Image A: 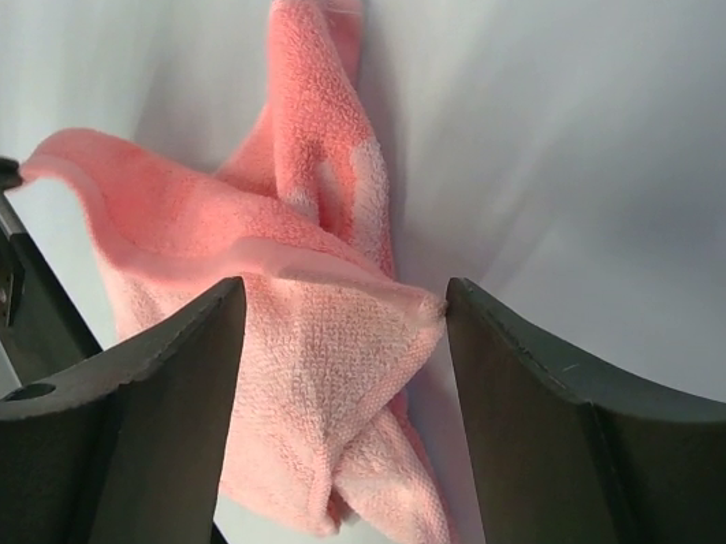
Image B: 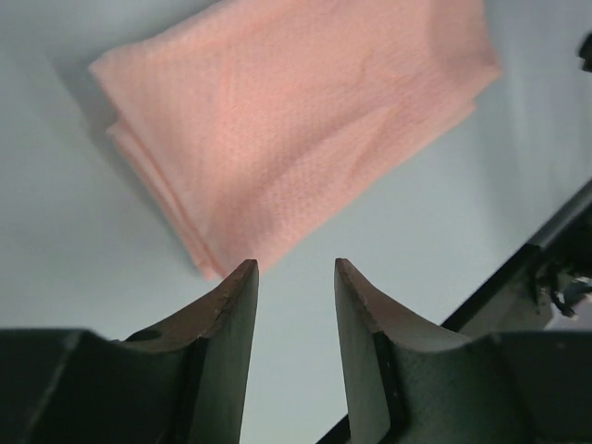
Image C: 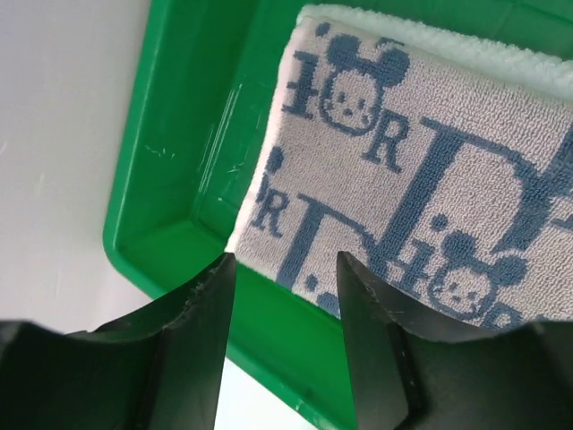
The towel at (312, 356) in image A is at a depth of 18.4 cm.
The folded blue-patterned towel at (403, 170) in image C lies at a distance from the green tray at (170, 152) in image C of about 13.0 cm.
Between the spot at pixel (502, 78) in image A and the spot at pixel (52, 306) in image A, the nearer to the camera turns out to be the spot at pixel (502, 78) in image A.
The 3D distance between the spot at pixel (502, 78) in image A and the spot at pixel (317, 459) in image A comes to 14.8 cm.
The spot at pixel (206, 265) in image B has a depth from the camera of 20.7 cm.
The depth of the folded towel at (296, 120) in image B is 21.9 cm.
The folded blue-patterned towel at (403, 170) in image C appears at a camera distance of 16.2 cm.
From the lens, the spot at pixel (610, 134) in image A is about 15.8 cm away.
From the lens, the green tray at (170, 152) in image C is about 20.3 cm away.
